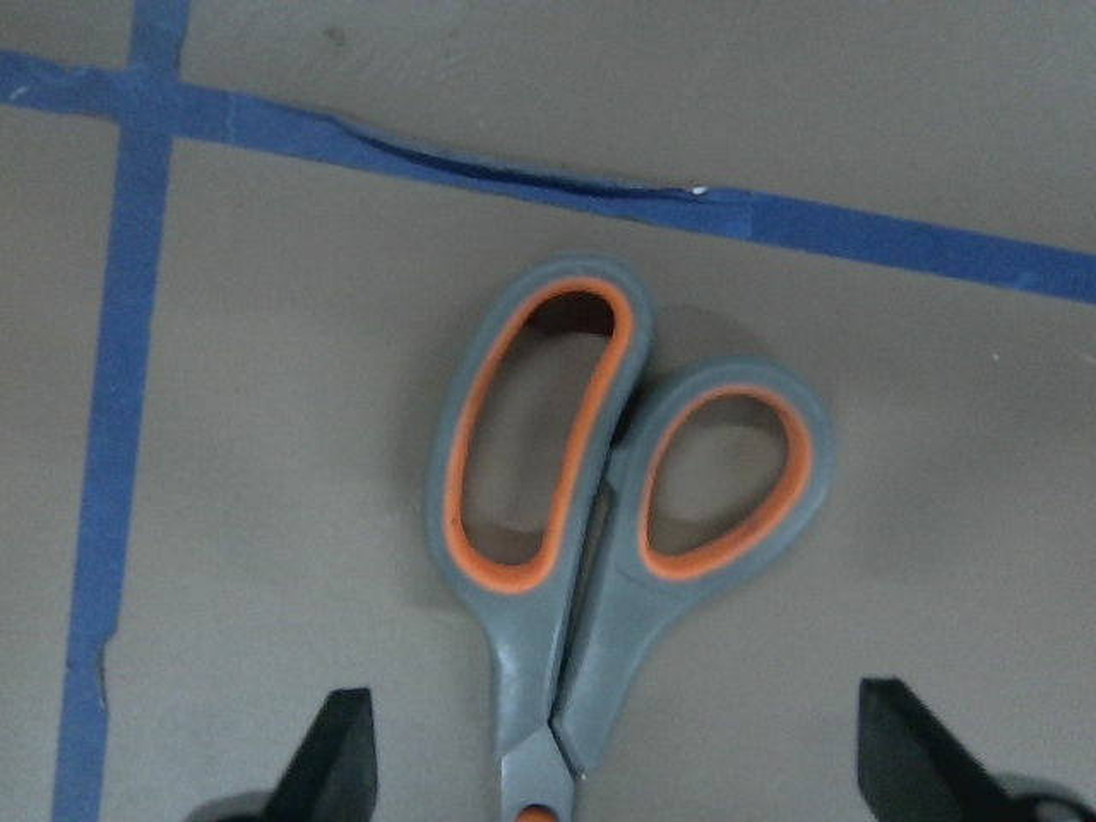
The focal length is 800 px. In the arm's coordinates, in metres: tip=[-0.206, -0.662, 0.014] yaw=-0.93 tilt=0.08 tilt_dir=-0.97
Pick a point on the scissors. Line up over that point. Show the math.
Scissors: at (560, 689)
Going straight down, the gripper lands at: (608, 692)
Offset right in the picture ≈ -0.009 m
Offset up in the picture ≈ 0.001 m
Picture right, in the arm's axes = (cos(yaw), sin(yaw)) = (cos(-0.93), sin(-0.93)) = (0.598, -0.802)
Picture up, in the arm's axes = (-sin(yaw), cos(yaw)) = (0.802, 0.598)
Move = offset right × picture right + offset up × picture up = -0.009 × (0.598, -0.802) + 0.001 × (0.802, 0.598) = (-0.005, 0.008) m
Target = tip + move = (-0.206, -0.662) + (-0.005, 0.008) = (-0.211, -0.654) m
Distance to move = √((-0.005)² + 0.008²) = 0.009 m
Lined up already (within 0.02 m)? 0.009 < 0.02, so yes
